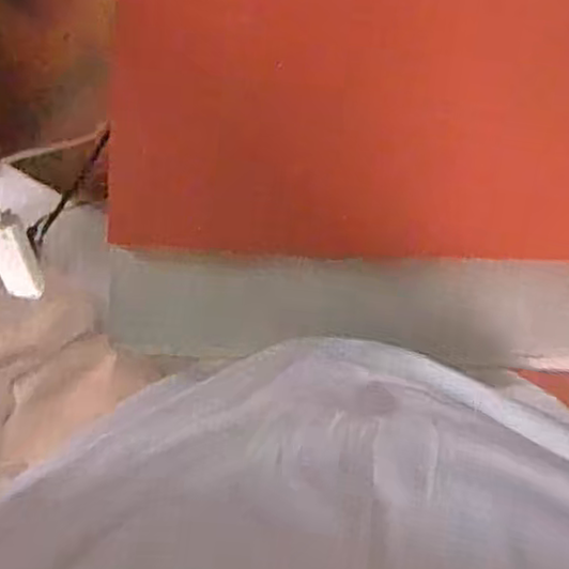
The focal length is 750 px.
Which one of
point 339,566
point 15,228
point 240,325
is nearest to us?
point 339,566

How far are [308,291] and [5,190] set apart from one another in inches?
20.89

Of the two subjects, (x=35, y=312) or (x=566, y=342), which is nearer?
(x=566, y=342)

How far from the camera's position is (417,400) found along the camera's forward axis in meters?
0.411

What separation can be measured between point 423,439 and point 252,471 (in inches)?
3.58

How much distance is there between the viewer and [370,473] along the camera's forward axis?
31.4 cm

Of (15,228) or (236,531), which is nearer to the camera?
(236,531)

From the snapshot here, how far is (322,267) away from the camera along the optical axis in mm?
630

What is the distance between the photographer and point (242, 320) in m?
0.602

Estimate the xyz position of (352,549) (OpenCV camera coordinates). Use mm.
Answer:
(25, 96, 268)

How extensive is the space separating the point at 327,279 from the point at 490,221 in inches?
6.27

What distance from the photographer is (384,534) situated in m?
0.277

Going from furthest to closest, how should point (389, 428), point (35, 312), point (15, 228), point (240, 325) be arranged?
point (35, 312) > point (15, 228) > point (240, 325) > point (389, 428)

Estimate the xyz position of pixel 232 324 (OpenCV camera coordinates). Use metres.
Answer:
(-0.042, 0.032, 0.598)

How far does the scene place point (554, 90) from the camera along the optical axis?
23.82 inches

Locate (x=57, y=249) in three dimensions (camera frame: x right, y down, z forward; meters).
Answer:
(-0.327, -0.050, 1.078)

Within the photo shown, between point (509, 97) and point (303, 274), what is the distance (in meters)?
0.231

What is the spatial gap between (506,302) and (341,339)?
14.0 cm

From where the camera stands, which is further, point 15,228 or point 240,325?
point 15,228

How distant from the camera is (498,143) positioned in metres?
0.646

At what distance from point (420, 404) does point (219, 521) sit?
16.5 cm

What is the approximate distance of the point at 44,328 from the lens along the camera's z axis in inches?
42.69

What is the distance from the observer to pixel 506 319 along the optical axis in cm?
60.7
